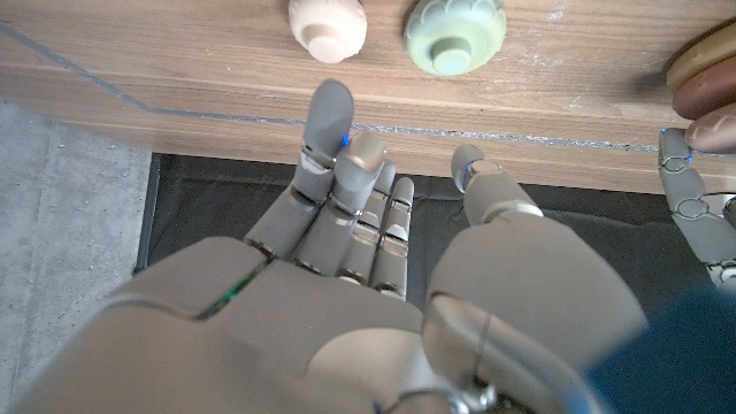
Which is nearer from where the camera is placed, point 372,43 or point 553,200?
point 372,43

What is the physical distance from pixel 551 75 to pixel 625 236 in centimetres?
61.3

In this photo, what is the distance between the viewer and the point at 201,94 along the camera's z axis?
0.987 feet

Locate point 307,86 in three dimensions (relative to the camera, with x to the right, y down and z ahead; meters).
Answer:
(-0.067, -0.123, 0.265)

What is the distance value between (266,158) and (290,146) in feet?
0.414

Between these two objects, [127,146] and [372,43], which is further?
[127,146]

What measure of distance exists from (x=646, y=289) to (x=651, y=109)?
551 mm

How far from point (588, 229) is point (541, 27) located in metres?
0.603

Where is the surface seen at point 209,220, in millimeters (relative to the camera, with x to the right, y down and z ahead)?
(-383, 9, 606)

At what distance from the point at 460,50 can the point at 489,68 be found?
2.78 inches

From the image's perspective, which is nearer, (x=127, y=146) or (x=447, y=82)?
(x=447, y=82)

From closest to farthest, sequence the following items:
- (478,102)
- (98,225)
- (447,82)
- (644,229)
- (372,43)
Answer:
(372,43) → (447,82) → (478,102) → (98,225) → (644,229)

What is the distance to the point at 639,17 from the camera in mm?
158

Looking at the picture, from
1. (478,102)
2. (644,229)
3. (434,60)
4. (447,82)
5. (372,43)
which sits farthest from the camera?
(644,229)

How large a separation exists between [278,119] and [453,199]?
41.8cm

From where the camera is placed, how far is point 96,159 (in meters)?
0.508

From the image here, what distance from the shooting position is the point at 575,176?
1.682 feet

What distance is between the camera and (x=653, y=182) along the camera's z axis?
513mm

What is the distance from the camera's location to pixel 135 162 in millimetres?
590

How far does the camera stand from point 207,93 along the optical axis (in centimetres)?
29.7

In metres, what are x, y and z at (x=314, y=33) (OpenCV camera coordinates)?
(-0.037, -0.107, 0.163)

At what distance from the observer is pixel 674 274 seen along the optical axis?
23.68 inches

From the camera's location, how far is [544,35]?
6.95 inches
